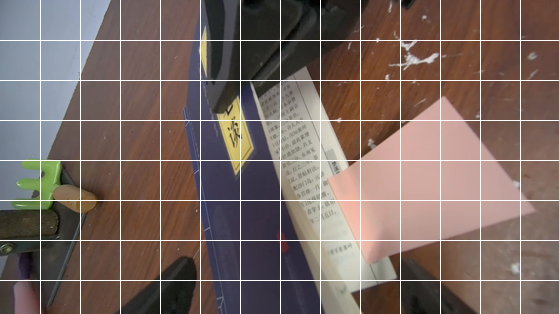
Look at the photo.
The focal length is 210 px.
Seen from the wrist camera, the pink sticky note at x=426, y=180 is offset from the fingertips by 73mm to the right.
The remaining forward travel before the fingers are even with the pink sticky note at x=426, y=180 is 31mm.
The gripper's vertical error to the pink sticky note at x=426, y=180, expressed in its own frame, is 16mm up.
